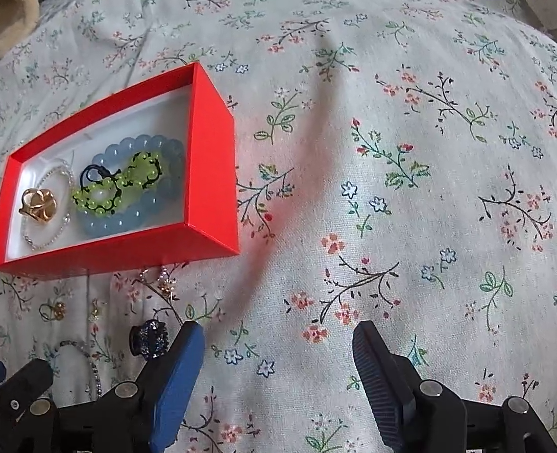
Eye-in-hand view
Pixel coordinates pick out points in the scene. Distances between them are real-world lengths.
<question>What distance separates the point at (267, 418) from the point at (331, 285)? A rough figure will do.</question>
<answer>~7 cm</answer>
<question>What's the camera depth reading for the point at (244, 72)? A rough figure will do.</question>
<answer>~21 cm</answer>
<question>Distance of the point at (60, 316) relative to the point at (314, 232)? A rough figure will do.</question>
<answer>~20 cm</answer>
